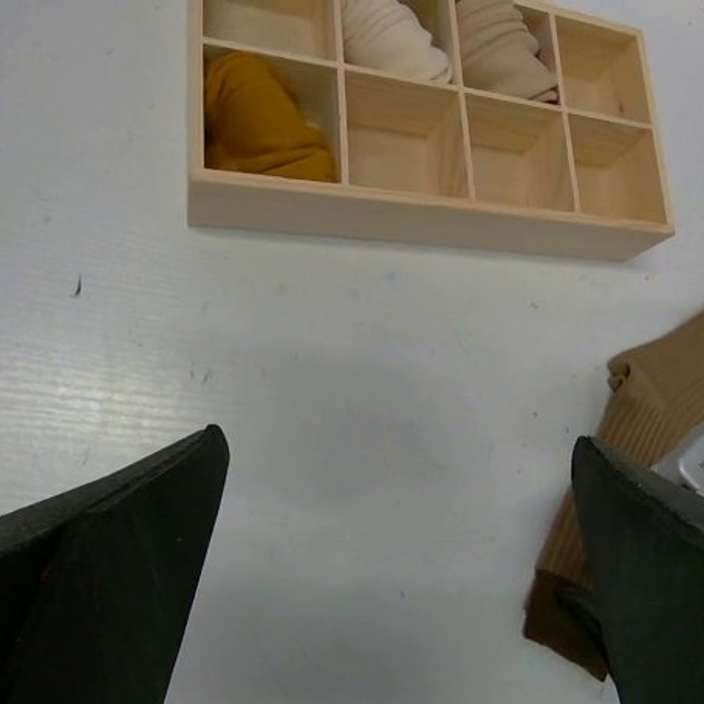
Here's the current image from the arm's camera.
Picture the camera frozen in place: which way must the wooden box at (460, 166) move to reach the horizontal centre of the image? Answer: left
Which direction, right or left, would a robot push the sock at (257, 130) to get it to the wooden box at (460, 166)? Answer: right
